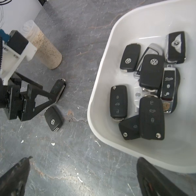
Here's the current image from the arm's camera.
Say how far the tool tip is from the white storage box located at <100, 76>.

roughly 14.7 centimeters

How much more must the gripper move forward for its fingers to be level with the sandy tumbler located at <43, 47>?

roughly 26.6 centimeters

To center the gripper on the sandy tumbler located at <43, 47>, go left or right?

left

